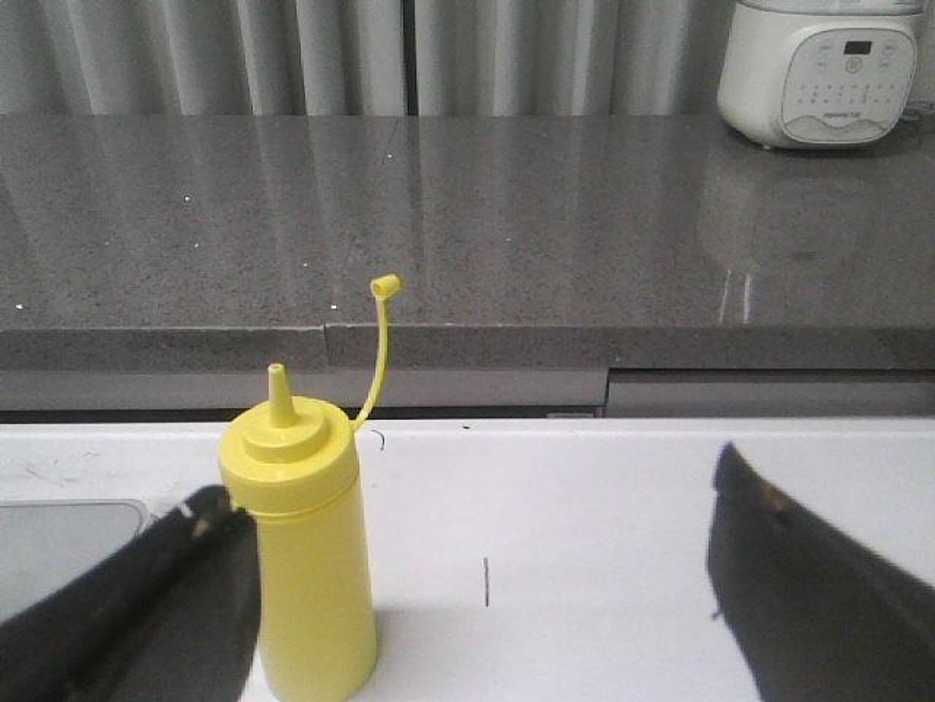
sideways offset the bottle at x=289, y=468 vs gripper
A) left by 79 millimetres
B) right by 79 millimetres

A

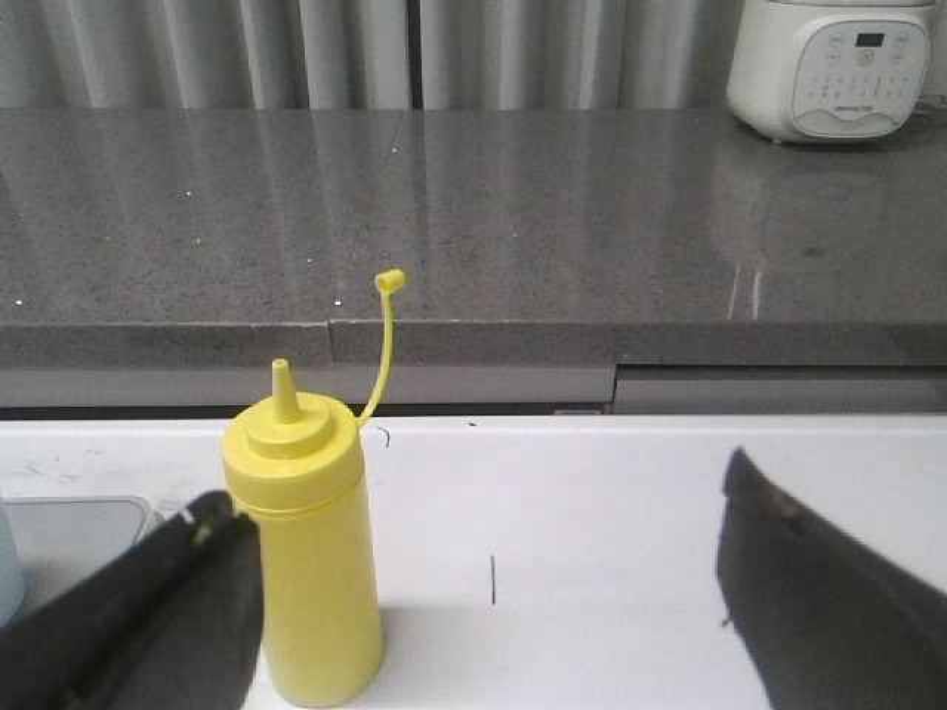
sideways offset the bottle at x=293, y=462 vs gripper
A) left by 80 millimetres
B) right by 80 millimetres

A

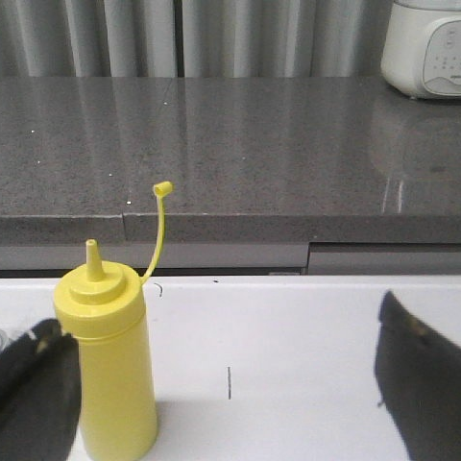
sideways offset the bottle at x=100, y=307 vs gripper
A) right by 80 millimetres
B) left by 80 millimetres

B

